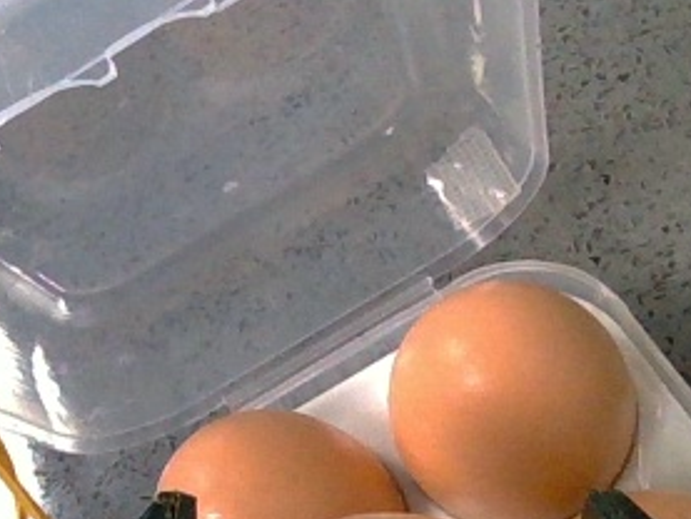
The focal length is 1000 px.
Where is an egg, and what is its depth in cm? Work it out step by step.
Pixel: (515, 402)
Edge pixels: (417, 478), (604, 332)
Apparent span = √((604 − 417)² + (478 − 332)²) = 237 px
Actual span ≈ 4.0 cm
Depth = focal length × actual span / apparent span = 1000 × 4.0 / 237 = 16.9 cm
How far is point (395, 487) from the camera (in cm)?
17.7
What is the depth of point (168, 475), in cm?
17.0
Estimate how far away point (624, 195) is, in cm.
23.3
